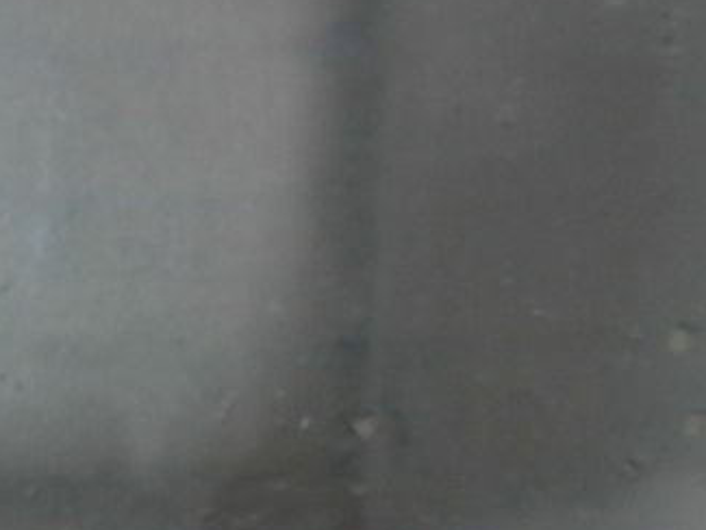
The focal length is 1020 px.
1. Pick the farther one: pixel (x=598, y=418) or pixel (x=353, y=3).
Pixel (x=598, y=418).
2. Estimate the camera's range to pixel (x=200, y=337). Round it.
14 cm.
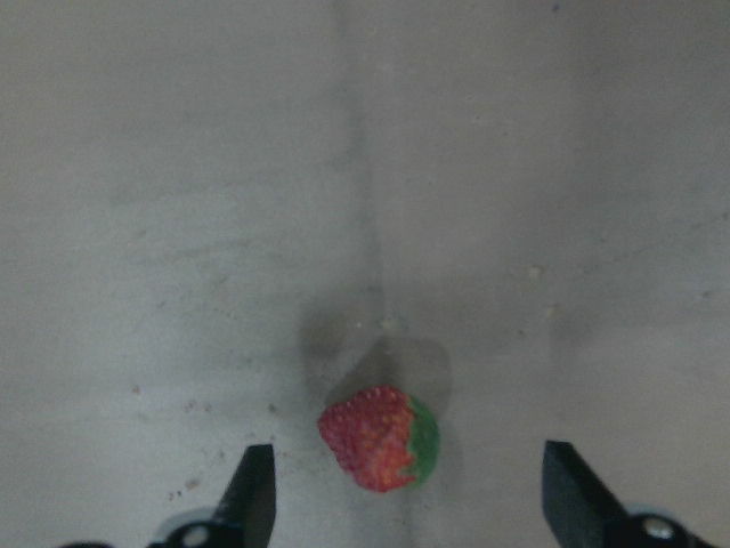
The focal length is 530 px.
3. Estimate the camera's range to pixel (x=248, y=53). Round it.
16 cm.
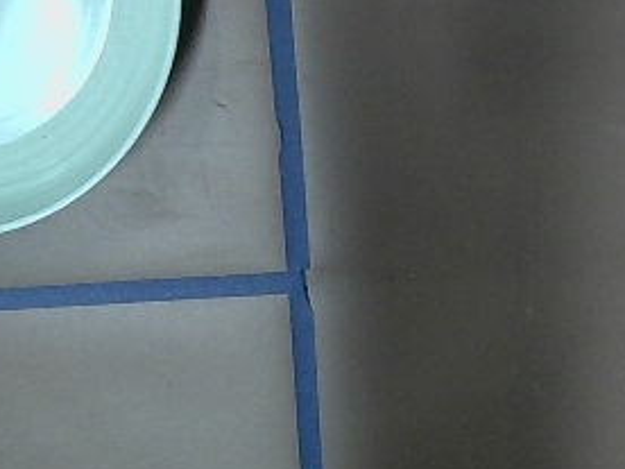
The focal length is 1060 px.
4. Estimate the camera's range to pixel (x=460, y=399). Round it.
47 cm.
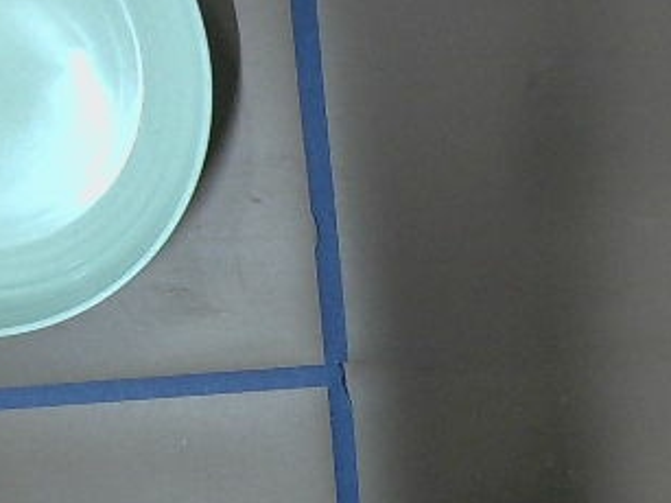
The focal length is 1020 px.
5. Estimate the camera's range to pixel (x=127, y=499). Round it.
47 cm.
